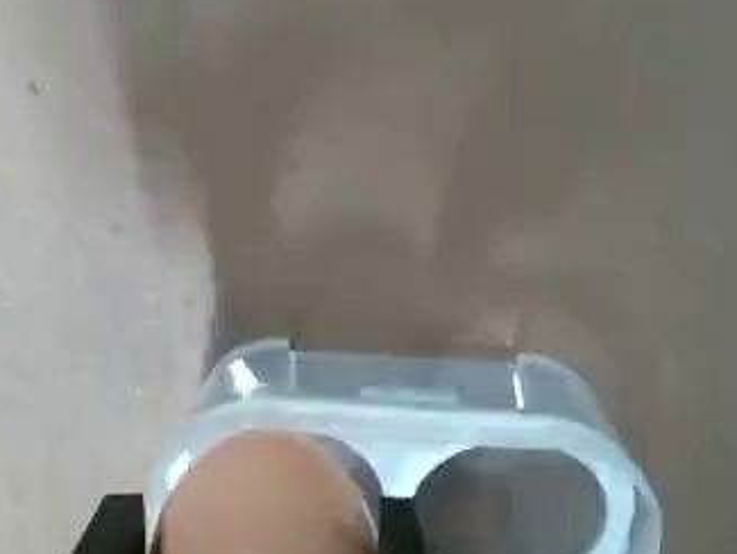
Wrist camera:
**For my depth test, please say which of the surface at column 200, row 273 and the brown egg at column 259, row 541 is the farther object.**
the surface at column 200, row 273

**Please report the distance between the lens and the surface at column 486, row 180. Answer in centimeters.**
approx. 19.1cm

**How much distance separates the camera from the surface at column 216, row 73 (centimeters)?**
approx. 18.2cm

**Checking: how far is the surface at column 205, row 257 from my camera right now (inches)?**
approx. 7.8in

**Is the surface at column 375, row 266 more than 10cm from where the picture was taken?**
yes

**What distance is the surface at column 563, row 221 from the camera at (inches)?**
approx. 7.7in

